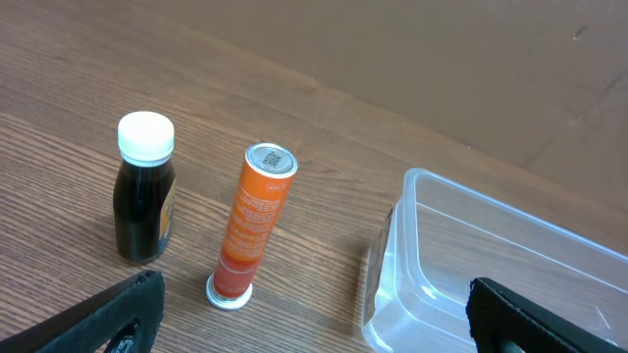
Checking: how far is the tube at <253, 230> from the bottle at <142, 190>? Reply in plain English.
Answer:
Measured point to point, the tube at <253, 230> and the bottle at <142, 190> are 2.9 in apart.
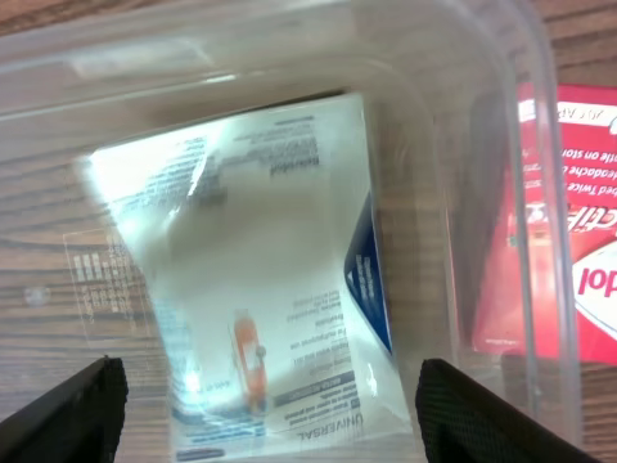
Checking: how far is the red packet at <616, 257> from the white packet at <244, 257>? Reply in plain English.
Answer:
Measured point to point, the red packet at <616, 257> and the white packet at <244, 257> are 4.6 in apart.
